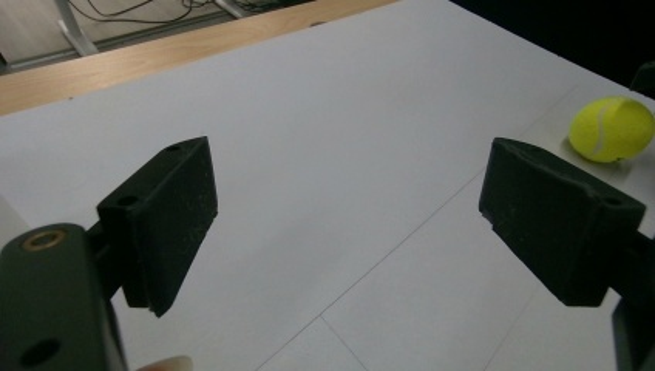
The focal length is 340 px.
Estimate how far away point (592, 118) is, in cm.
33.3
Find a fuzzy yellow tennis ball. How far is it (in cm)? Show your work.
Location: (612, 125)
Opposite edges: (611, 98), (611, 161)
Apparent span = 161 - 98 = 63 px
Actual span ≈ 6.3 cm
Depth = focal length × actual span / apparent span = 340 × 6.3 / 63 = 34.0 cm
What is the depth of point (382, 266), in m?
0.244
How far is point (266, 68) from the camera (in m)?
0.382
